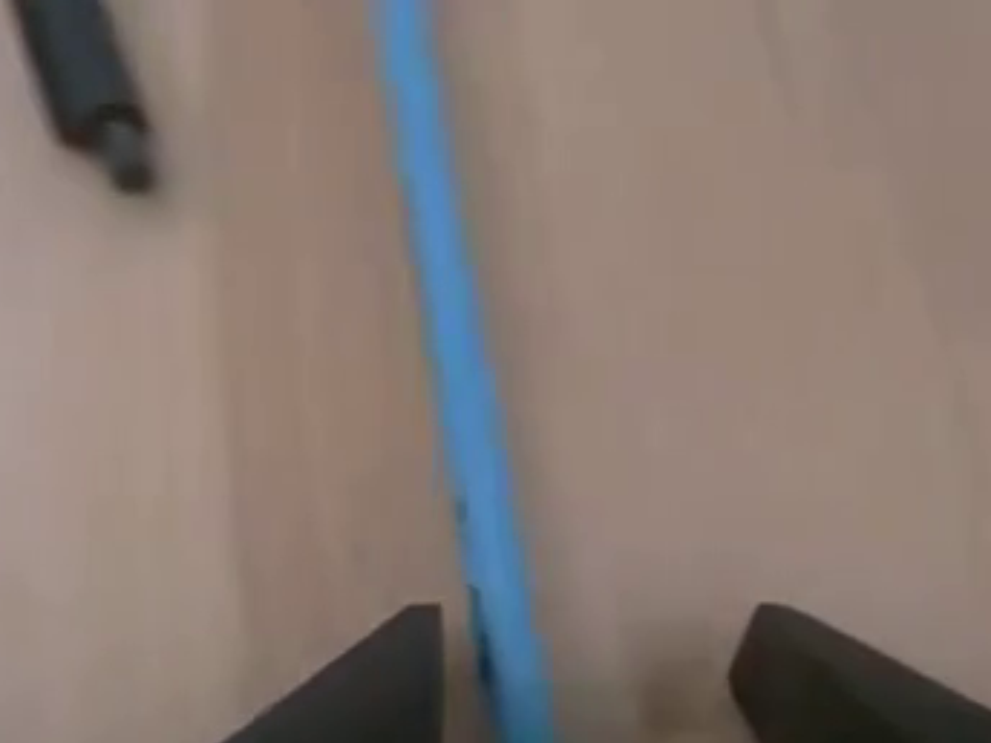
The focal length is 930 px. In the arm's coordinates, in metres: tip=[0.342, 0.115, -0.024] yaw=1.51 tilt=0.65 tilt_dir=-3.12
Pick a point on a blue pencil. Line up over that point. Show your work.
Blue pencil: pixel (465, 476)
Going straight down, the gripper lands at: (620, 666)
Gap right in the picture ≈ -0.017 m
Gap up in the picture ≈ 0.019 m
Picture right, in the arm's axes = (cos(yaw), sin(yaw)) = (cos(1.51), sin(1.51)) = (0.061, 0.998)
Picture up, in the arm's axes = (-sin(yaw), cos(yaw)) = (-0.998, 0.061)
Move = gap right · picture right + gap up · picture up = -0.017 · (0.061, 0.998) + 0.019 · (-0.998, 0.061) = (-0.020, -0.016) m
Goal = tip + move = (0.342, 0.115) + (-0.020, -0.016) = (0.322, 0.099) m
Distance to move = √((-0.020)² + (-0.016)²) = 0.026 m
Already lined up (within 0.02 m)? 0.026 ≥ 0.02, so no
